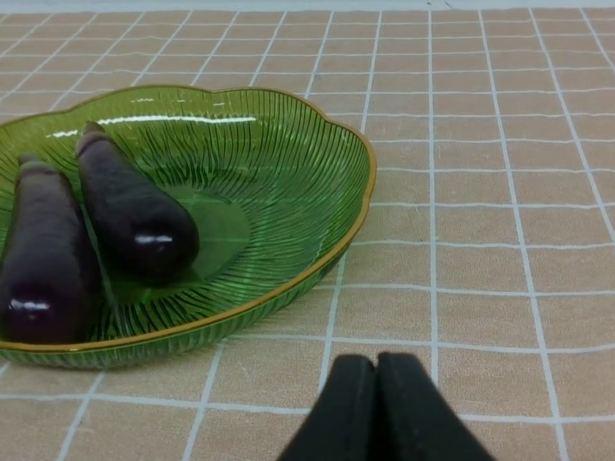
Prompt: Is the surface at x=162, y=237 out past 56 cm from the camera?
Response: No.

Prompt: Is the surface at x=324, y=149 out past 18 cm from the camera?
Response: Yes.

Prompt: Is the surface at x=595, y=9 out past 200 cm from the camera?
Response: No.

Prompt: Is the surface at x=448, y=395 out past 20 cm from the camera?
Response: Yes.

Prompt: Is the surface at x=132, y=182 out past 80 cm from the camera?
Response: No.

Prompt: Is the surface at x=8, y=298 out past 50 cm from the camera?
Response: No.

